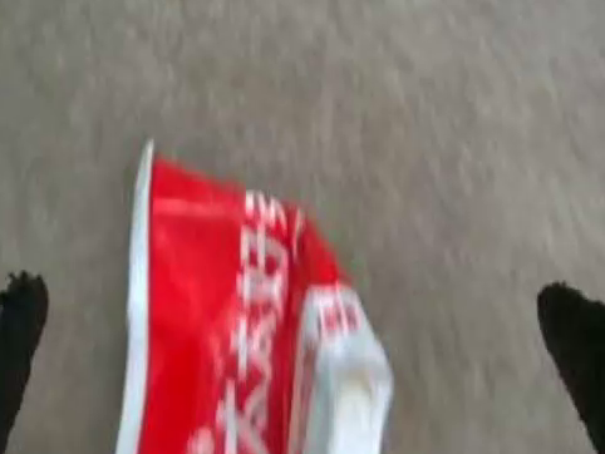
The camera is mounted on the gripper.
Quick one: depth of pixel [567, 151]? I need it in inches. 12.4
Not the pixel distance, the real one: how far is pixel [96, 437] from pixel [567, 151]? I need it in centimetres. 24.4
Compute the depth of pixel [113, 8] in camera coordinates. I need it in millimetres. 241
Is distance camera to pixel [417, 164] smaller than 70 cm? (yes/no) Yes
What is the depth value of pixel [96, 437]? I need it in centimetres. 20.6
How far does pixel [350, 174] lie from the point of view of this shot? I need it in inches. 10.5
